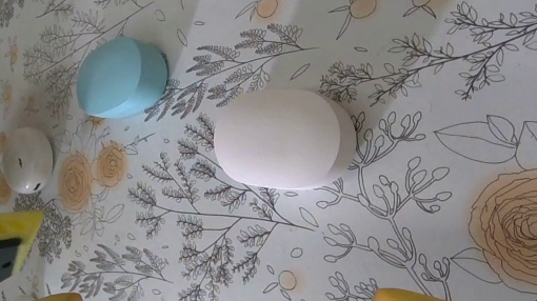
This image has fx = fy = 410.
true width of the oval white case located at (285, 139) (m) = 0.040
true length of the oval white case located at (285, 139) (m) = 0.060
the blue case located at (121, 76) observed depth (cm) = 22.4
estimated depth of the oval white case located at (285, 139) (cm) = 16.1
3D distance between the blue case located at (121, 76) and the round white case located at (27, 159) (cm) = 11.8
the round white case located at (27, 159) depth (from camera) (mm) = 292
